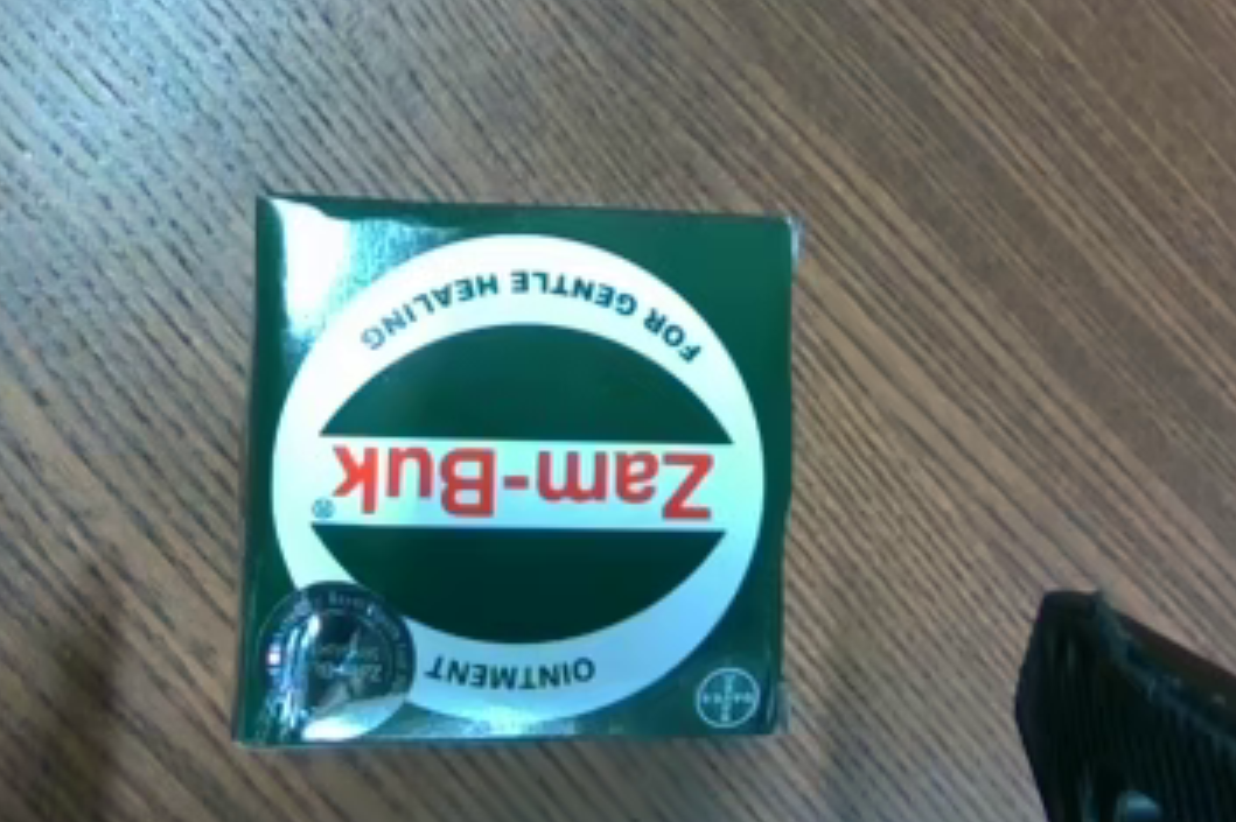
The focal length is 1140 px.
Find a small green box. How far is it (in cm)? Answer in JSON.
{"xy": [526, 400], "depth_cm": 13.1}
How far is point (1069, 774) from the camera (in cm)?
8.8
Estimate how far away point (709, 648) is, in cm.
13.3
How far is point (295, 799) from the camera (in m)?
0.15
